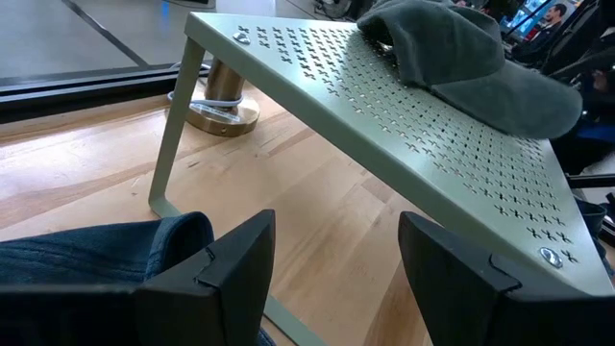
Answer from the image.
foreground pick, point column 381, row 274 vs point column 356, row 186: point column 381, row 274
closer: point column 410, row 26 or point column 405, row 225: point column 405, row 225
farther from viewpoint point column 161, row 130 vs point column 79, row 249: point column 161, row 130
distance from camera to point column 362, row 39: 28 centimetres
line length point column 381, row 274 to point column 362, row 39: 22 centimetres
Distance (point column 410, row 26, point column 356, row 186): 20 centimetres
